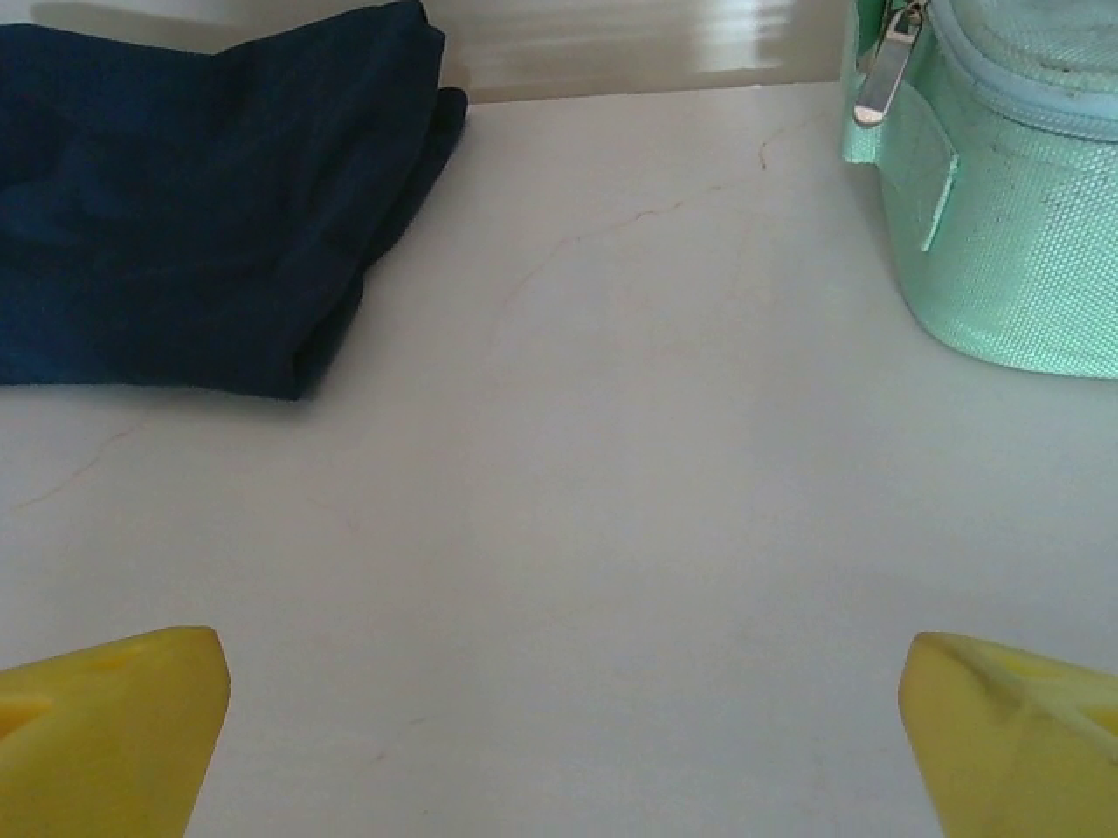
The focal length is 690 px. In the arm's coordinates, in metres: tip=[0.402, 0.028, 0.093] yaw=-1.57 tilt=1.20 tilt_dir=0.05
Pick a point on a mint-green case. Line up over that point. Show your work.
Mint-green case: at (1014, 192)
Going straight down, the gripper lands at: (613, 805)
Error right in the picture ≈ 0.118 m
Error up in the picture ≈ 0.128 m
Picture right, in the arm's axes = (cos(yaw), sin(yaw)) = (cos(-1.57), sin(-1.57)) = (0.001, -1.000)
Picture up, in the arm's axes = (-sin(yaw), cos(yaw)) = (1.000, 0.001)
Move = error right * picture right + error up * picture up = 0.118 * (0.001, -1.000) + 0.128 * (1.000, 0.001) = (0.128, -0.118) m
New position = tip + move = (0.402, 0.028) + (0.128, -0.118) = (0.530, -0.090) m
Distance to move = sqrt(0.128^2 + (-0.118)^2) = 0.174 m
Already lined up (within 0.02 m)? 0.174 >= 0.02, so no
